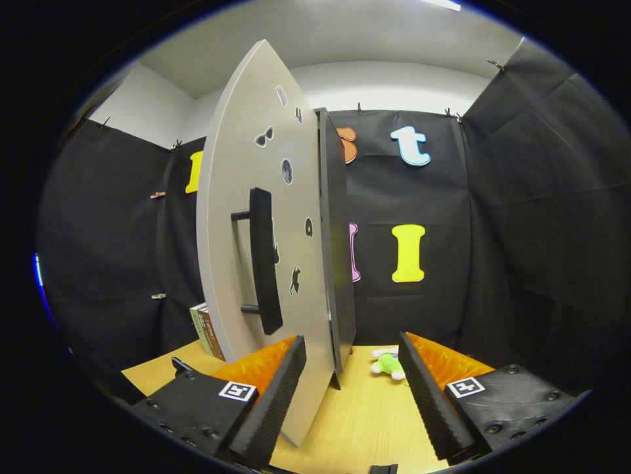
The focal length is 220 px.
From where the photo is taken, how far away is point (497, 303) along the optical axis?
0.590 meters

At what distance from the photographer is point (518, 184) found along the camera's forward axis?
1.571 feet

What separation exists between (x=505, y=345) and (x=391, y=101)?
1562 mm

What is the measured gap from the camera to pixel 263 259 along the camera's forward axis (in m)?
0.174

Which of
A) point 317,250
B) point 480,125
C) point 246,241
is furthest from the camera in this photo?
point 480,125

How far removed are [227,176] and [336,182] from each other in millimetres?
441

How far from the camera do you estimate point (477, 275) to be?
2.495 feet

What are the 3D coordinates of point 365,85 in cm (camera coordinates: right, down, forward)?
(27.5, -114.5, 102.0)

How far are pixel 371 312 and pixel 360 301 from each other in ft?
0.282

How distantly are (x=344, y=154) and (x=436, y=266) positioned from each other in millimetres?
720

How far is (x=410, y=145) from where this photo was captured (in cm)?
90.9

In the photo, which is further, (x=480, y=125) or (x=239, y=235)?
(x=480, y=125)

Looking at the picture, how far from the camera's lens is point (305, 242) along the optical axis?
0.368 metres

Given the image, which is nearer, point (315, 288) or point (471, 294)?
point (315, 288)

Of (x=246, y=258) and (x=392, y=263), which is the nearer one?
(x=246, y=258)

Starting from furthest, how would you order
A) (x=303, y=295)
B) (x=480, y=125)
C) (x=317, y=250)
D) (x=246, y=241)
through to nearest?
1. (x=480, y=125)
2. (x=317, y=250)
3. (x=303, y=295)
4. (x=246, y=241)

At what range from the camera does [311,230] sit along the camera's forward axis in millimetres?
407

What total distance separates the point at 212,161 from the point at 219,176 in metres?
0.016

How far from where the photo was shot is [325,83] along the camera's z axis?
1.098 m

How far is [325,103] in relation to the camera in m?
1.066

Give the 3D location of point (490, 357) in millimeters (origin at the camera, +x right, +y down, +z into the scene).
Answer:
(734, 608, 527)

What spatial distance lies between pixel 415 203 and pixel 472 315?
70.8 cm

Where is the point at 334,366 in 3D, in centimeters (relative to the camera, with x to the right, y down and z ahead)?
(3.6, 39.6, 46.9)
